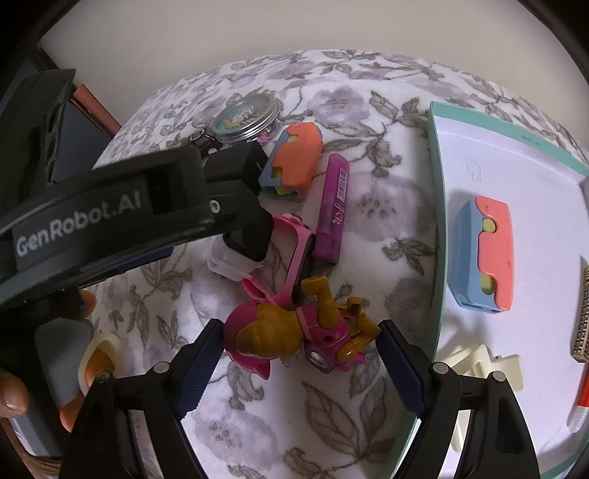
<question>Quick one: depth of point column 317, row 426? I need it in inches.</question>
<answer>Relative to the camera, point column 317, row 426 sits at a depth of 4.4 inches.</answer>
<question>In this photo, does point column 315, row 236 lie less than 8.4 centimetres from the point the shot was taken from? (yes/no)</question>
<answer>No</answer>
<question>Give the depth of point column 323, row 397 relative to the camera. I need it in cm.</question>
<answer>The distance between the lens and point column 323, row 397 is 11.8 centimetres.</answer>
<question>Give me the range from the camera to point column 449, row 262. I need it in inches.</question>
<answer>Along the camera's viewing axis, point column 449, row 262 is 4.6 inches out.</answer>
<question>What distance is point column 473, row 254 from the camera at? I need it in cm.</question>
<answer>The estimated depth of point column 473, row 254 from the camera is 9.9 centimetres.</answer>
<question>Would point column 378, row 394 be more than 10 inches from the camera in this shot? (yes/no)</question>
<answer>No</answer>
